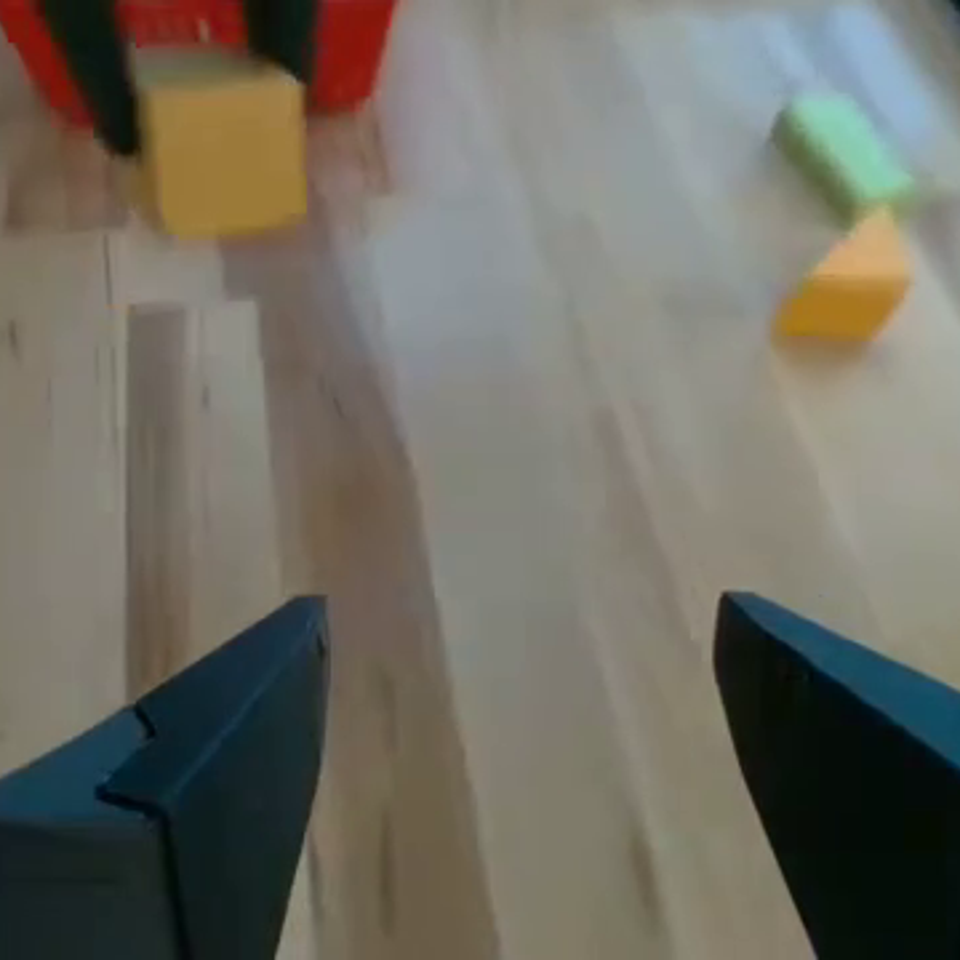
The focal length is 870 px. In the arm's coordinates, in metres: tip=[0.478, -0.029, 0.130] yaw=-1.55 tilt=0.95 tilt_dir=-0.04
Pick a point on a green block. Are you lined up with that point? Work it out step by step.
Green block: at (828, 137)
Where the gripper would land if lowered vertically: (449, 847)
Error right in the image ≈ 0.158 m
Error up in the image ≈ 0.279 m
Image right, in the arm's axes = (cos(yaw), sin(yaw)) = (cos(-1.55), sin(-1.55)) = (0.021, -1.000)
Image up, in the arm's axes = (-sin(yaw), cos(yaw)) = (1.000, 0.021)
Move = error right · image right + error up · image up = 0.158 · (0.021, -1.000) + 0.279 · (1.000, 0.021) = (0.282, -0.152) m
New position = tip + move = (0.478, -0.029) + (0.282, -0.152) = (0.760, -0.181) m
Distance to move = √(0.282² + (-0.152)²) = 0.320 m
Lined up (within 0.02 m)? 0.320 ≥ 0.02, so no
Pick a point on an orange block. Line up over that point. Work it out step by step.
Orange block: at (846, 297)
Where the gripper would land if lowered vertically: (449, 847)
Error right in the image ≈ 0.139 m
Error up in the image ≈ 0.180 m
Image right, in the arm's axes = (cos(yaw), sin(yaw)) = (cos(-1.55), sin(-1.55)) = (0.021, -1.000)
Image up, in the arm's axes = (-sin(yaw), cos(yaw)) = (1.000, 0.021)
Move = error right · image right + error up · image up = 0.139 · (0.021, -1.000) + 0.180 · (1.000, 0.021) = (0.183, -0.135) m
New position = tip + move = (0.478, -0.029) + (0.183, -0.135) = (0.661, -0.164) m
Distance to move = √(0.183² + (-0.135)²) = 0.227 m
Lined up before the move (within 0.02 m)? 0.227 ≥ 0.02, so no
